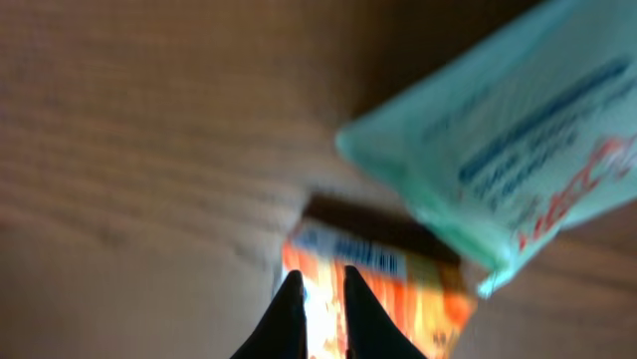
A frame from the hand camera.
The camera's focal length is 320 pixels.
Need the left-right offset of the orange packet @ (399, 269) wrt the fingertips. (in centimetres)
right by 3.1
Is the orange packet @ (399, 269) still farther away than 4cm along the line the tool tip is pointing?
No.
